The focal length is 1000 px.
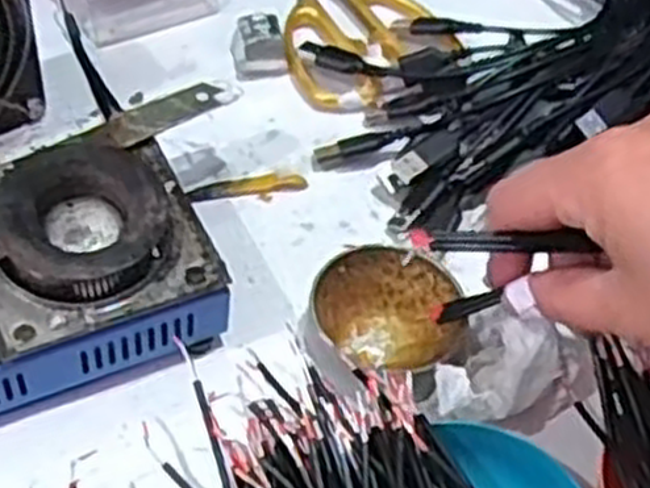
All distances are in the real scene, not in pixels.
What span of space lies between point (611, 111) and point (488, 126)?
5.4 cm

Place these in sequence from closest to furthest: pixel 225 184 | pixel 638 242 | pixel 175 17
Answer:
pixel 638 242
pixel 225 184
pixel 175 17

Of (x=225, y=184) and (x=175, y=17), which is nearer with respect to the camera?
(x=225, y=184)

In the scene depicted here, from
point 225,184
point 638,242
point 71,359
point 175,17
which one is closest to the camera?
point 638,242

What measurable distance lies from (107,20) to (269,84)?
3.69 inches

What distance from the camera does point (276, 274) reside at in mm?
447

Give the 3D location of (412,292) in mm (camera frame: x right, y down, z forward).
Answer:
(37, 21, 433)

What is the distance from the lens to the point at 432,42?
1.721 ft

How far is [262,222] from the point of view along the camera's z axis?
463 mm

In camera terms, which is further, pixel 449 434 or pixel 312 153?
pixel 312 153

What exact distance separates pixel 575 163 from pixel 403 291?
13.0 cm

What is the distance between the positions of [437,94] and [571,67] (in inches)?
2.47

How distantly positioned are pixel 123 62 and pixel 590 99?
9.06 inches

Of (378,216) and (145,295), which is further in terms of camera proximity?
(378,216)

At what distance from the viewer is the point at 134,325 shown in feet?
1.244

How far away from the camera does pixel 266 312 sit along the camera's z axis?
432 millimetres

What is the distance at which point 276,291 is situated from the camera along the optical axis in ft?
1.445

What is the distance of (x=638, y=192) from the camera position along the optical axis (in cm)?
30.5

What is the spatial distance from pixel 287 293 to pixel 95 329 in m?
0.099

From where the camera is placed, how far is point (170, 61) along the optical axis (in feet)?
1.712

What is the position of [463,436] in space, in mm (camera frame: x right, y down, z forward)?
(52, 72, 378)

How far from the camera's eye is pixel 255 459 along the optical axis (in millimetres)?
344

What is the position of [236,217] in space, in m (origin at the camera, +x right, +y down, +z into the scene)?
(-0.041, -0.012, 0.464)
